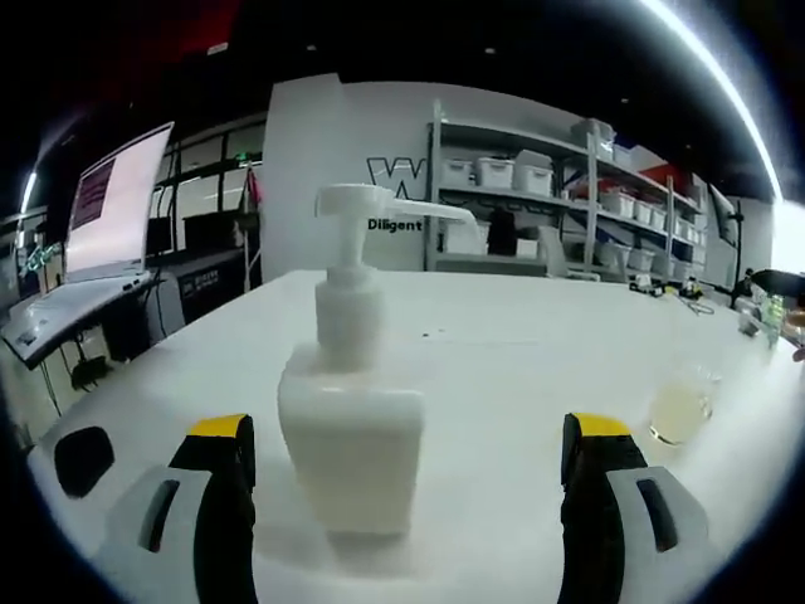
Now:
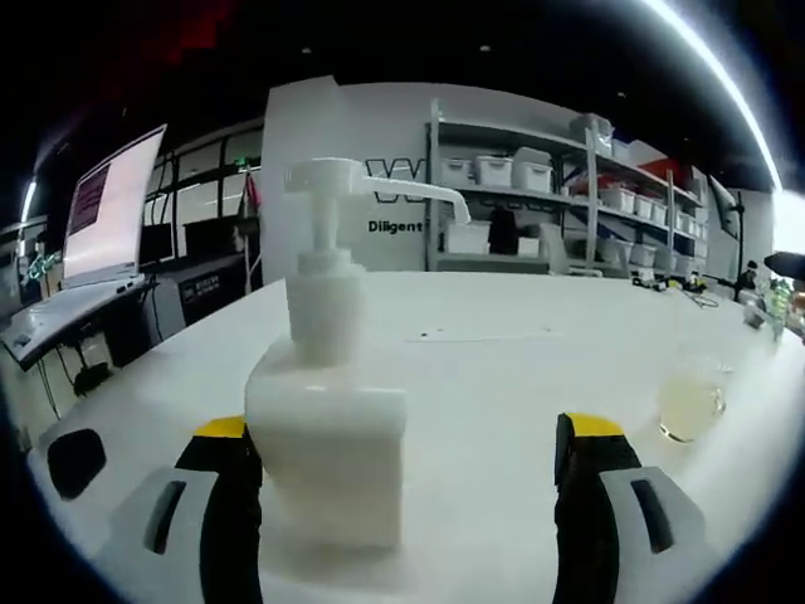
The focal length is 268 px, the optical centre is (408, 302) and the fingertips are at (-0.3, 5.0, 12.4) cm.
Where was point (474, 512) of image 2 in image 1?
[482, 506]
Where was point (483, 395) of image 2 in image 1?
[486, 396]
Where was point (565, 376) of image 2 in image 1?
[564, 379]
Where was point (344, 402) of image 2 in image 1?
[368, 403]
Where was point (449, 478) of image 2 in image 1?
[458, 474]
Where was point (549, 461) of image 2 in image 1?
[553, 460]
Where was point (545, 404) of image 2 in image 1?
[545, 405]
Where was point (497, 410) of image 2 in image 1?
[500, 410]
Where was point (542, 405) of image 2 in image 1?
[543, 406]
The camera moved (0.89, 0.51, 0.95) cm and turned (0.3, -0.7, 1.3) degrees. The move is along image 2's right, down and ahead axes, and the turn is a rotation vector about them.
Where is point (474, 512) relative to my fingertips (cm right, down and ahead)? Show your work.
In image 1: (482, 506)
Lens distortion: too large to triangulate
Depth ≈ 13.0 cm
Right of the camera ≈ 4.3 cm
Down from the camera ≈ 13.6 cm
Offset = (right, down, depth) − fingertips = (4.3, 13.6, 13.0) − (-0.3, 5.0, 12.4) = (4.6, 8.6, 0.6) cm
If I closed now, would that point be between the fingertips? no
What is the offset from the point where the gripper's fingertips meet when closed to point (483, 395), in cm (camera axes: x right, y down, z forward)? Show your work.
In image 1: (486, 396)
Lens distortion: small
Corrected for the turn = (486, 396) rotated by (-0.3, 0.7, -1.3) degrees = (492, 396)
Shift in x = 492 − 483 = 9 px, too small to triangulate
Depth ≈ 26.4 cm
Right of the camera ≈ 8.0 cm
Down from the camera ≈ 9.8 cm
Offset = (right, down, depth) − fingertips = (8.0, 9.8, 26.4) − (-0.3, 5.0, 12.4) = (8.3, 4.8, 14.0) cm
If I closed now, would that point be between the fingertips? no
